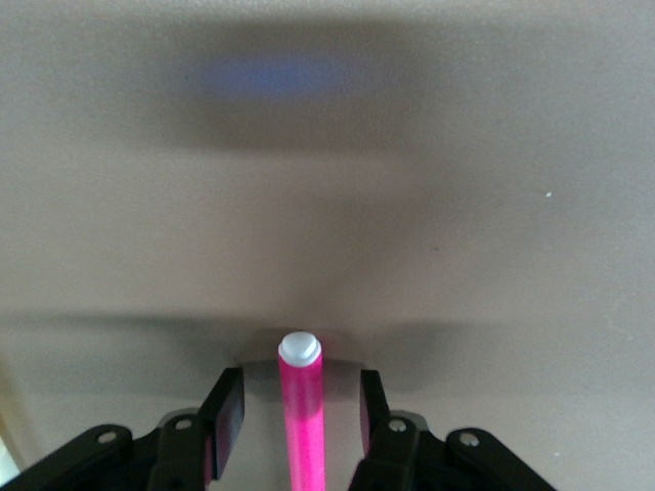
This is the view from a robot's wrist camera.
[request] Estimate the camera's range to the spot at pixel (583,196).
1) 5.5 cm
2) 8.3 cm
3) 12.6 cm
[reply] 3)
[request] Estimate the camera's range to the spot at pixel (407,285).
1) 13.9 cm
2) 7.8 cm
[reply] 1)
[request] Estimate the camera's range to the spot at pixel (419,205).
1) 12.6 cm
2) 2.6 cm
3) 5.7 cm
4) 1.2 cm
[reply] 1)
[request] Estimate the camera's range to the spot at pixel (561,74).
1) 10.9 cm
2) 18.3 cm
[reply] 1)
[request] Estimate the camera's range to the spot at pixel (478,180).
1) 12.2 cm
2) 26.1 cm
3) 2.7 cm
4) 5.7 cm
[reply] 1)
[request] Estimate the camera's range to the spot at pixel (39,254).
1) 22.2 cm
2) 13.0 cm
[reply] 2)
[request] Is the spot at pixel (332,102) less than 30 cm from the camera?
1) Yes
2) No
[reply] 1)
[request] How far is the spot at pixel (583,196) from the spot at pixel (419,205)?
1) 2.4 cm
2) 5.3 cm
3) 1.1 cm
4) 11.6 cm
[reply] 2)
